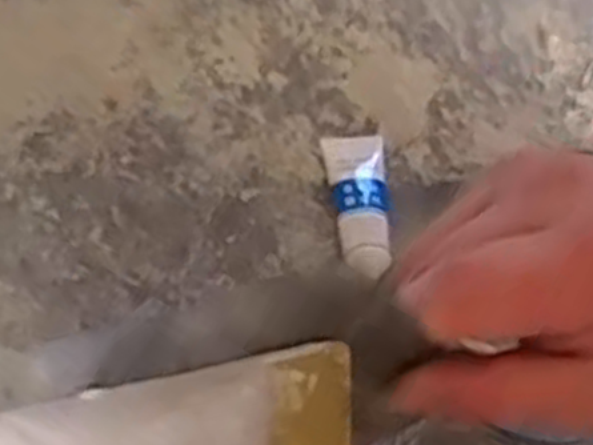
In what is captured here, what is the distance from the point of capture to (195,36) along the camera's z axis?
979mm

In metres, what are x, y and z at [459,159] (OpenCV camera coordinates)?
(0.141, -0.055, 0.908)

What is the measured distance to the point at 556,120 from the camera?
2.988 ft

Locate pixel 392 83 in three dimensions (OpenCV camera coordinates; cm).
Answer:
(8.7, -12.5, 94.5)

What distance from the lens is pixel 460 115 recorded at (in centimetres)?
93.2

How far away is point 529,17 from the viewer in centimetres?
99.2

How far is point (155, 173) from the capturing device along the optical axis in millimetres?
892

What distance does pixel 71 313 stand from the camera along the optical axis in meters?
0.818

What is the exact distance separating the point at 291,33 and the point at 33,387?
39.2cm

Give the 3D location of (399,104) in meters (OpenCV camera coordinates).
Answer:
(0.092, -0.105, 0.938)

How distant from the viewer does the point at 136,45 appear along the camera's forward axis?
95.3 centimetres

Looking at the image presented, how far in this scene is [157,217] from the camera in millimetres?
866

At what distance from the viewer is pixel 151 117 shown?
0.925 metres

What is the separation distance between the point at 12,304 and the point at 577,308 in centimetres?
61.9

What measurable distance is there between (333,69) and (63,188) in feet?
0.852
